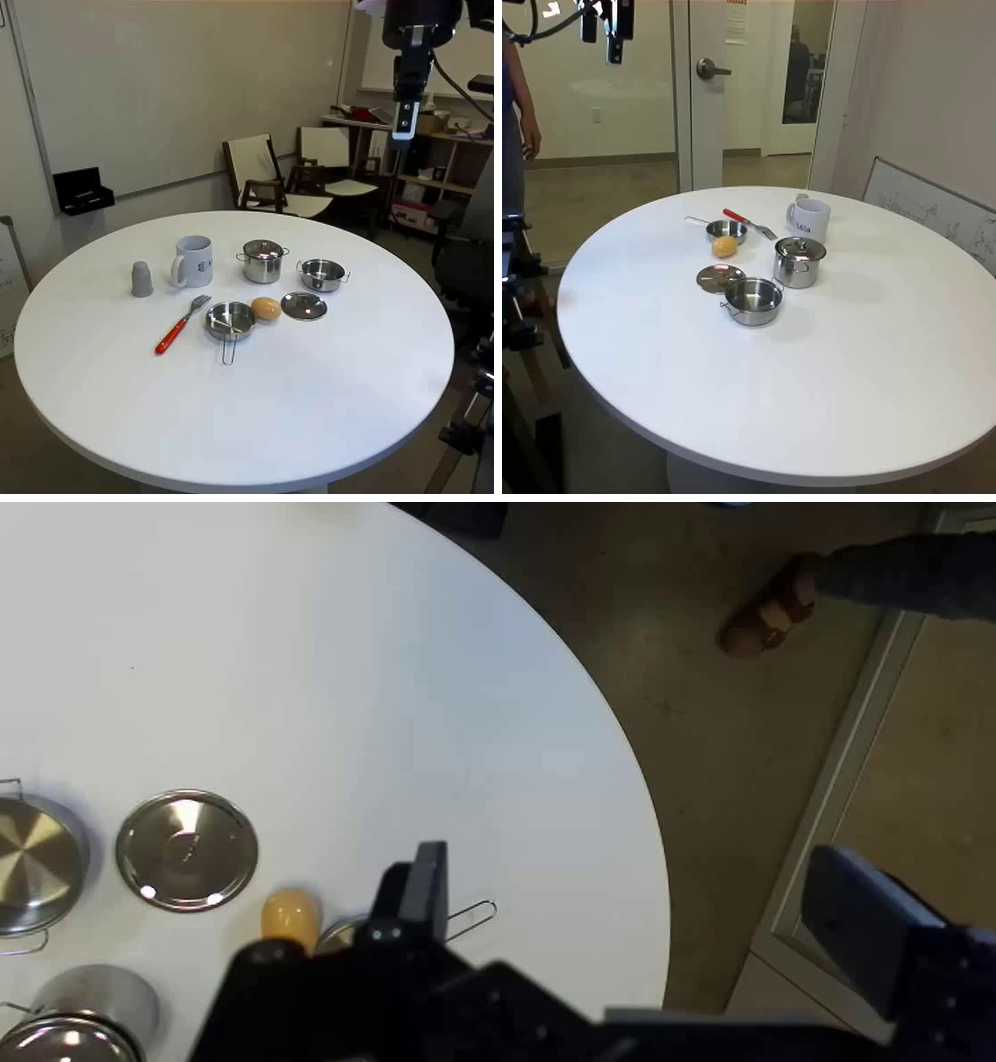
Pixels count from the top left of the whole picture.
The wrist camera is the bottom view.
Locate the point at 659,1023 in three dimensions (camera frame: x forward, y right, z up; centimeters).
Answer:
(9.8, 2.4, -3.6)

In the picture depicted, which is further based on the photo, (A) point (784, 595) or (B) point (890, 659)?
(B) point (890, 659)

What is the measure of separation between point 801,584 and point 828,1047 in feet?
4.746

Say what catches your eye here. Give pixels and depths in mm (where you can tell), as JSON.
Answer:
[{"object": "egg", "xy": [291, 916], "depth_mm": 501}, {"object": "pan", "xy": [342, 932]}]

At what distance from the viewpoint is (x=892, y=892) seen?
0.132m

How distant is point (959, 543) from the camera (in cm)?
100.5

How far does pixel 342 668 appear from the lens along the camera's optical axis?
49.9cm

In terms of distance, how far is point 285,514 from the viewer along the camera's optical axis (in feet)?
1.539

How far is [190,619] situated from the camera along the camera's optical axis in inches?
18.39

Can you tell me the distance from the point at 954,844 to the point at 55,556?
157.3cm

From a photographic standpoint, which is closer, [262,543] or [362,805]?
[262,543]

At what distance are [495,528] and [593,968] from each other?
78.6 cm

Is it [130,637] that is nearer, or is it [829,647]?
[130,637]

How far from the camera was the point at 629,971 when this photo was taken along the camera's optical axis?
2.061 ft

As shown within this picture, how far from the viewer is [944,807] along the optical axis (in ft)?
4.556

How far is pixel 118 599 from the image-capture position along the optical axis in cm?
45.4

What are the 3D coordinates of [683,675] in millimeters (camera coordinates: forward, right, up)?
(1463, 413, 238)

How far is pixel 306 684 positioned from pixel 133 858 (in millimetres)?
182
